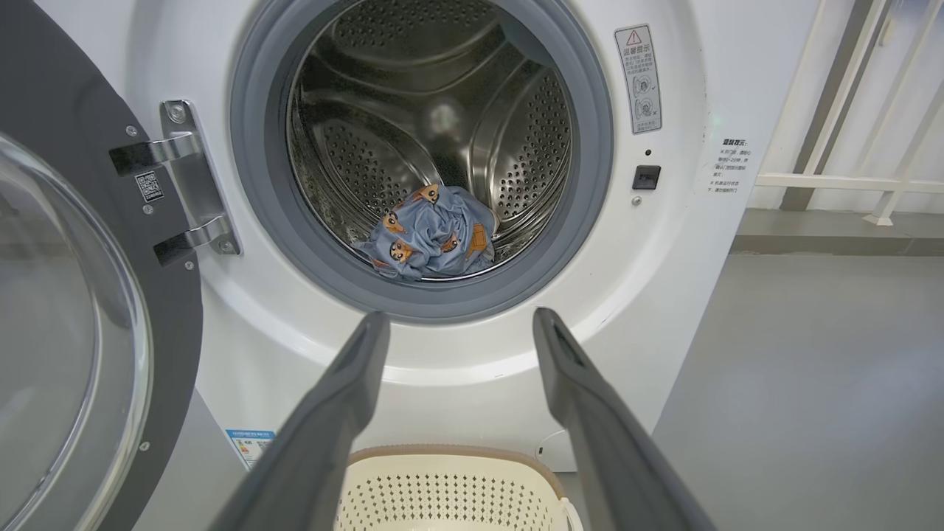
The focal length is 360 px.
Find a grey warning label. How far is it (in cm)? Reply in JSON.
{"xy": [639, 78], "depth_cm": 28.0}
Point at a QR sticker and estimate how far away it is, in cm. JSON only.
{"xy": [150, 186], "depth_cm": 25.6}
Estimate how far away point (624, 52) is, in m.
0.271
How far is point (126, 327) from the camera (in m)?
0.197
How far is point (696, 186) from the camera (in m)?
0.307
